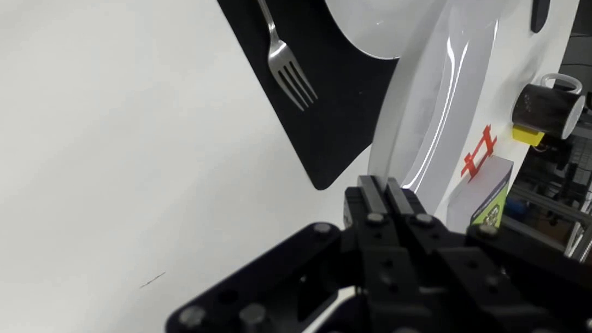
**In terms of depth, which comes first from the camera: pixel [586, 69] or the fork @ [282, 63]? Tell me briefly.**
The fork @ [282, 63], I think.

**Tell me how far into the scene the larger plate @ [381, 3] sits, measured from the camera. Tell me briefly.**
I'd estimate 33.3 cm.

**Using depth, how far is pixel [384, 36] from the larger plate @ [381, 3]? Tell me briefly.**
I get 3.0 cm.

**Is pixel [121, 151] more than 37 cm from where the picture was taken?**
Nope.

